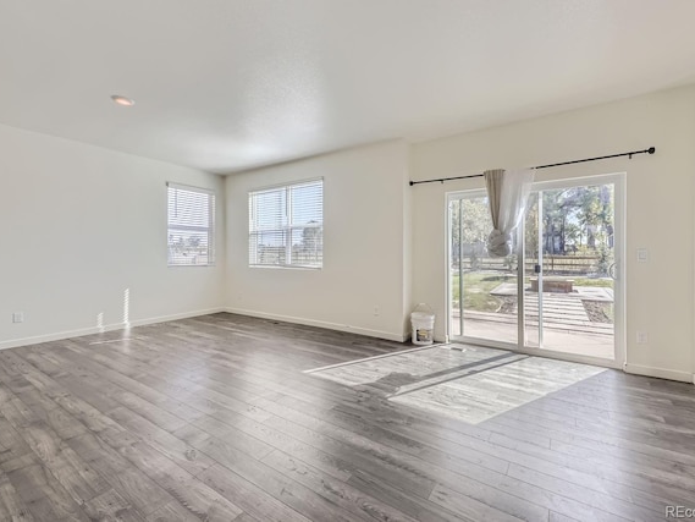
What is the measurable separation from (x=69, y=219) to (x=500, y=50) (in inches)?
211

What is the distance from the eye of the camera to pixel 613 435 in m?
2.09

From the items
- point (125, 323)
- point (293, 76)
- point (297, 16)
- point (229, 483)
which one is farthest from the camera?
point (125, 323)

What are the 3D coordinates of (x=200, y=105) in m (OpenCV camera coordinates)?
(-1.46, -1.55, 3.38)

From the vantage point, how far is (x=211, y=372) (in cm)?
329

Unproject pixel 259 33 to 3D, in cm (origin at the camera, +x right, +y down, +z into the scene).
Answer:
(-59, -153, 227)

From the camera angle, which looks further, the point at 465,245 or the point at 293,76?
the point at 465,245

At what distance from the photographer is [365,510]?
151 centimetres

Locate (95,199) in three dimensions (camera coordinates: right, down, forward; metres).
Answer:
(-3.53, -0.86, 4.79)

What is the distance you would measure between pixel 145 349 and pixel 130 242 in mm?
1952

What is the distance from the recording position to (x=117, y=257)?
5030 mm

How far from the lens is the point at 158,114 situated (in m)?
3.61

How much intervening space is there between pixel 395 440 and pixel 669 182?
335 centimetres

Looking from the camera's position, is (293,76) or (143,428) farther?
(293,76)

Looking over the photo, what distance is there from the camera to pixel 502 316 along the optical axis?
397 centimetres

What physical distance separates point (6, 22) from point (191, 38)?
3.66 ft

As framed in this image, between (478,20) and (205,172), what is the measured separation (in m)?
5.33

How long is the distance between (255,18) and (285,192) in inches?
143

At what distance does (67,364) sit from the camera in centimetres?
347

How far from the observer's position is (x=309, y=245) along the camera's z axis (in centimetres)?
541

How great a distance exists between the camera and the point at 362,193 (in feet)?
15.5

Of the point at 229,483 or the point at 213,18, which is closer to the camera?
the point at 229,483

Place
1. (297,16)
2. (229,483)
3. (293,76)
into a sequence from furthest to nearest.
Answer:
(293,76), (297,16), (229,483)
